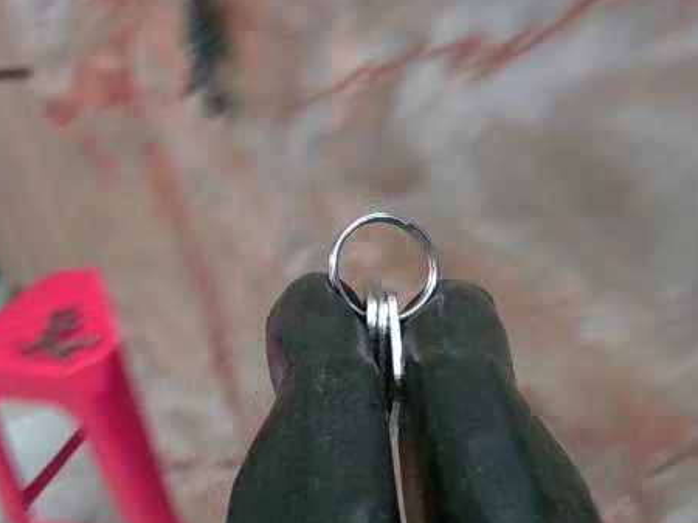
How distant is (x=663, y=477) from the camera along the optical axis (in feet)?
1.234

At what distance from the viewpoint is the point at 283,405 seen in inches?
2.74

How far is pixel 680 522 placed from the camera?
0.383m

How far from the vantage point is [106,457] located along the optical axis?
2.605 ft

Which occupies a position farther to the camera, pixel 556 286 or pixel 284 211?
pixel 284 211

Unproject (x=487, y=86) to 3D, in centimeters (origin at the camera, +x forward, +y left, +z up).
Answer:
(33.5, -7.4, 9.2)

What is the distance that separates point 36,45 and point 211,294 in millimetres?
242

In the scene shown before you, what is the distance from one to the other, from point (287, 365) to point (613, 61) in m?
0.280

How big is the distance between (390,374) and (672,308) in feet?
0.981

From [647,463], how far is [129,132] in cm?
43.4

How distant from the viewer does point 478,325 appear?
85 millimetres

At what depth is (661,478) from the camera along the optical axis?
1.237 feet

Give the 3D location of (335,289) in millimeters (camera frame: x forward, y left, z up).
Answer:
(97, 2, -4)

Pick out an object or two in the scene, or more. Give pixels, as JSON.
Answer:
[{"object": "silver key ring", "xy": [382, 249]}]

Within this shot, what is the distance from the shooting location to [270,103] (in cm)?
41.1

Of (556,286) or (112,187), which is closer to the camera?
(556,286)

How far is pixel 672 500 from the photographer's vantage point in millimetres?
379

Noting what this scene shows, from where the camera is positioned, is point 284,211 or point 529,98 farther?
point 284,211
